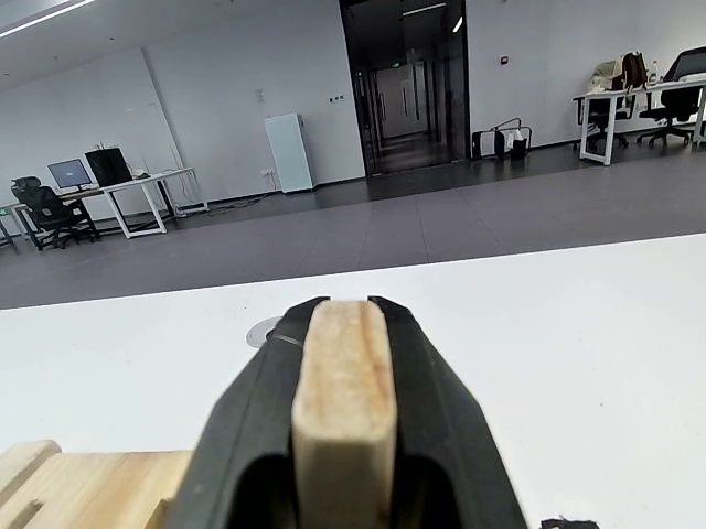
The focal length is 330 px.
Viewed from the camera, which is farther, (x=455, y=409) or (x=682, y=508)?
(x=682, y=508)

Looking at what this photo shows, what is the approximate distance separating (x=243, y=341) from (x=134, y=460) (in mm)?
152

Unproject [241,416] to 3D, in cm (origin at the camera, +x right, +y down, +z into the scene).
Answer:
(-2.0, 2.4, 6.1)

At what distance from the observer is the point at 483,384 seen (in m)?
0.236

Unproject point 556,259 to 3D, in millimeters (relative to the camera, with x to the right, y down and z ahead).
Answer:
(234, -27, 384)

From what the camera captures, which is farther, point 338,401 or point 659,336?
point 659,336

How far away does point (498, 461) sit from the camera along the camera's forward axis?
0.180ft

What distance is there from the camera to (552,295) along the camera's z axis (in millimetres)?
319

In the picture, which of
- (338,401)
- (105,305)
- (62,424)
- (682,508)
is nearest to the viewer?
(338,401)

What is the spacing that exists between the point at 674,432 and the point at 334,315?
0.220 metres

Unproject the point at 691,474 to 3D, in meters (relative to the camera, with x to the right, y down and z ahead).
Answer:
(0.164, 0.093, 0.157)

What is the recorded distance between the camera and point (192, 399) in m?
0.271

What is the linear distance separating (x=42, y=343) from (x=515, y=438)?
1.719 feet

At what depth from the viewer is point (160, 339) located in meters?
0.368

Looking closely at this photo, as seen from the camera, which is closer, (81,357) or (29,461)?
(29,461)

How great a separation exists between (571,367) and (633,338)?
6.2 centimetres

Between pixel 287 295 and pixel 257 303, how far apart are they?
3.7cm

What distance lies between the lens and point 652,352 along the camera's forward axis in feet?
0.777

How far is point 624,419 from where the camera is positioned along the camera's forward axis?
0.633ft

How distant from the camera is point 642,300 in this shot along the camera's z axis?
0.958 ft

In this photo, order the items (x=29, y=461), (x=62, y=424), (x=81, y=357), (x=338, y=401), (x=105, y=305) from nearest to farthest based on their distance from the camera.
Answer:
(x=338, y=401), (x=29, y=461), (x=62, y=424), (x=81, y=357), (x=105, y=305)

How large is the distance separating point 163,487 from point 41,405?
221 millimetres

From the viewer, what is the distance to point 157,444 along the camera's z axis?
9.08 inches
